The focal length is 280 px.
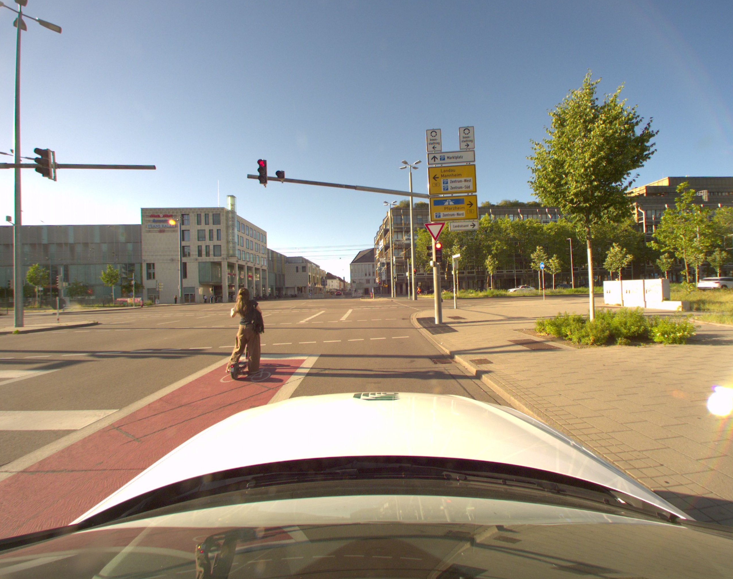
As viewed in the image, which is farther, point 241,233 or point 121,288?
point 241,233

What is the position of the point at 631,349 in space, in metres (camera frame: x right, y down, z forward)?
(5.25, 1.18, 5.38)

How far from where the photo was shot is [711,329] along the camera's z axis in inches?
268

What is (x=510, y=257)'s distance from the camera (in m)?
60.7

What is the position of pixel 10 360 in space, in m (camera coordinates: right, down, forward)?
(-8.03, 1.59, 6.46)

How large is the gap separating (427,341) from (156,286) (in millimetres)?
66881

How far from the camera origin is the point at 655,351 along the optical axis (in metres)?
5.13

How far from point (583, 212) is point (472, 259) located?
53260 mm

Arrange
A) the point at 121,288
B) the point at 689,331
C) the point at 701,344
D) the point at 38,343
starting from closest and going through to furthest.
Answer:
the point at 701,344
the point at 689,331
the point at 38,343
the point at 121,288

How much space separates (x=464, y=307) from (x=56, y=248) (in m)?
84.2

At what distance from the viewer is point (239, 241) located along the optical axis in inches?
2751

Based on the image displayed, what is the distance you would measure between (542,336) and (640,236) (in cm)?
7409

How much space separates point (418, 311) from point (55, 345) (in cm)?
1492

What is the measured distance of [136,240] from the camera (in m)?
61.5

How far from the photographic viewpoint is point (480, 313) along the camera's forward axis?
14.1 meters

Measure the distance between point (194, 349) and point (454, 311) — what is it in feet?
43.2

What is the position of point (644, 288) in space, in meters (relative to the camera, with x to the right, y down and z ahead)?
(14.13, -0.03, 13.73)

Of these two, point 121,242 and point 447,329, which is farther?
point 121,242

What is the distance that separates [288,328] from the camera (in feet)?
35.7

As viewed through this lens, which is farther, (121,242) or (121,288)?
(121,242)

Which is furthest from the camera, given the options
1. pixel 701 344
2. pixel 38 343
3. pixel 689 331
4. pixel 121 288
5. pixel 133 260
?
pixel 133 260

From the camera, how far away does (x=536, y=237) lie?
2397 inches

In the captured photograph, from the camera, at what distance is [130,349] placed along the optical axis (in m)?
7.48
